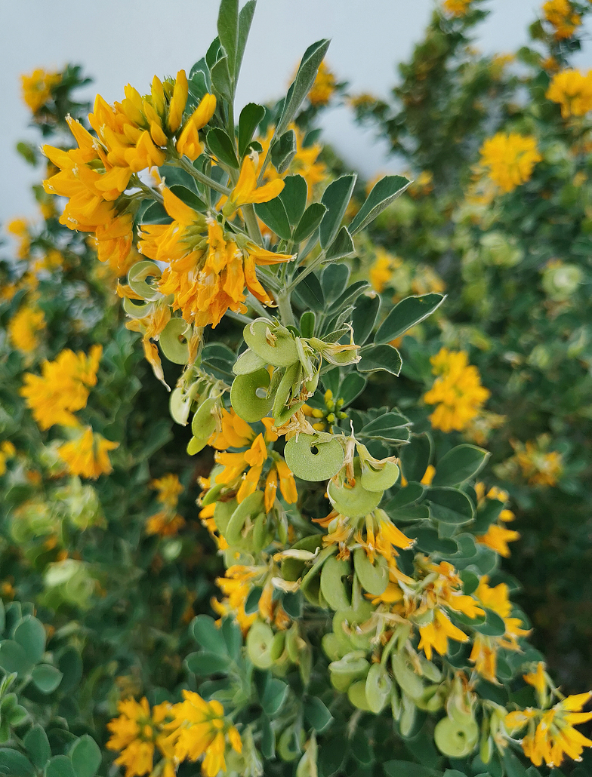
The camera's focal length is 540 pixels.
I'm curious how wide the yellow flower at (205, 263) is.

About 32 millimetres, judging by the image.

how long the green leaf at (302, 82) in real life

close to 23 millimetres

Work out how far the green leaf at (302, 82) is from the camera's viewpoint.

About 121 millimetres.

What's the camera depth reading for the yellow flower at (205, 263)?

The yellow flower at (205, 263) sits about 104 millimetres away.

